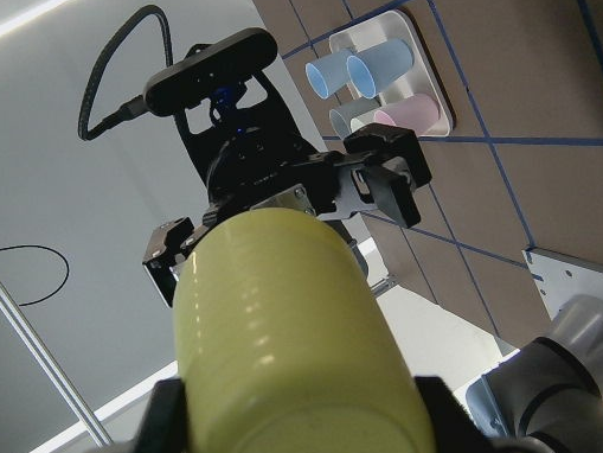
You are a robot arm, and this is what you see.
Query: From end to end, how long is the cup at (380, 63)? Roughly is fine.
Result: Estimated 4in.
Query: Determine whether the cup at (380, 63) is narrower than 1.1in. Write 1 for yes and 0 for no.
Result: 0
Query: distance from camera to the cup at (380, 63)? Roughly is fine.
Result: 34in.
